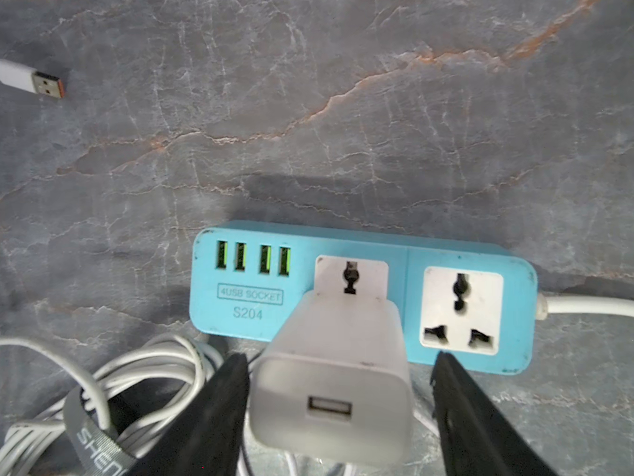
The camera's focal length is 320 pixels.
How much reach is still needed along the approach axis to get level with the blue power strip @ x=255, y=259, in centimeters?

5.9 centimeters

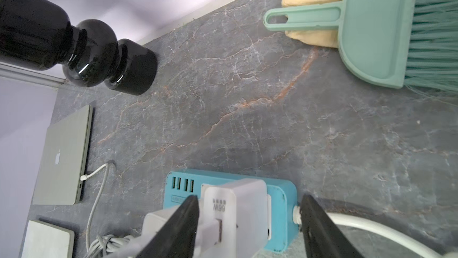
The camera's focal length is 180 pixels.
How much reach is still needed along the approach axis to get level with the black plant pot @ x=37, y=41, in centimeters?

16.2 centimeters

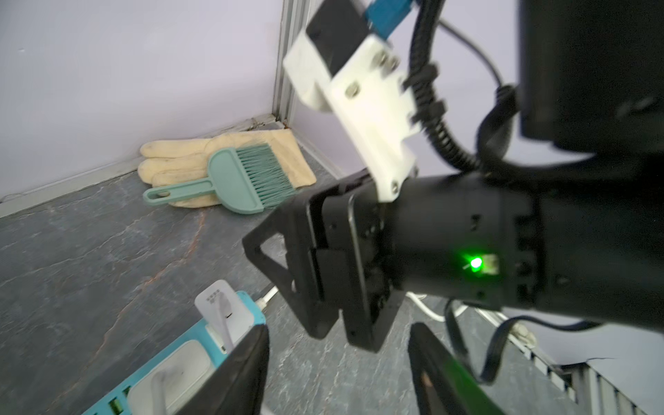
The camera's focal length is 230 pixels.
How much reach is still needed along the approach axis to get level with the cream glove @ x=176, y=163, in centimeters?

27.4 centimeters

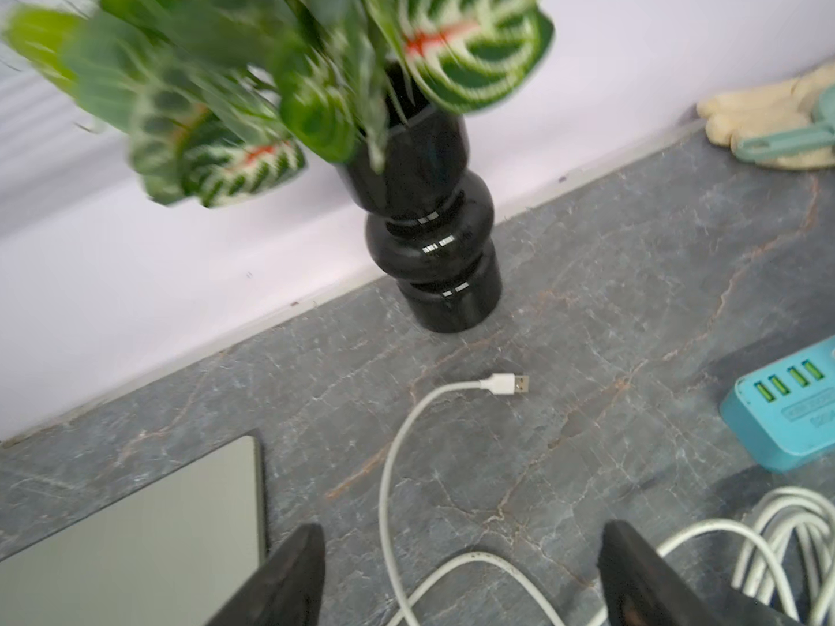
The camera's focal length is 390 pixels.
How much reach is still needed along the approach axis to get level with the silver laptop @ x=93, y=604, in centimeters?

10.7 centimeters

